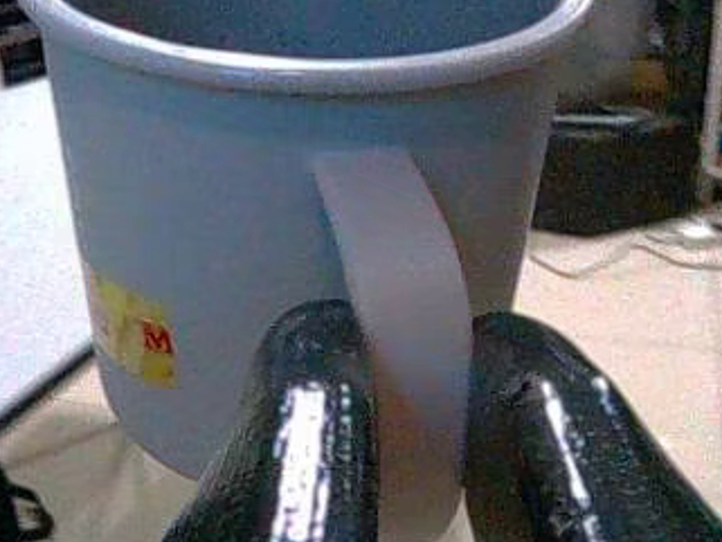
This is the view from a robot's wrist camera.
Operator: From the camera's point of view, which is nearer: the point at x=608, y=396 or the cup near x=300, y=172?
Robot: The point at x=608, y=396.
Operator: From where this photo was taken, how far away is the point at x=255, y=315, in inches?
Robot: 4.7 in.
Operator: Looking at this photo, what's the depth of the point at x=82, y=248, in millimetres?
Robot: 139 mm.
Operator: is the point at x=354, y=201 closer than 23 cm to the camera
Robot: Yes.
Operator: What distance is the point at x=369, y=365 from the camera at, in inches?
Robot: 3.4 in.
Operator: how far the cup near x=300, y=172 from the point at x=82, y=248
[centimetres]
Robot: 5.0 cm.
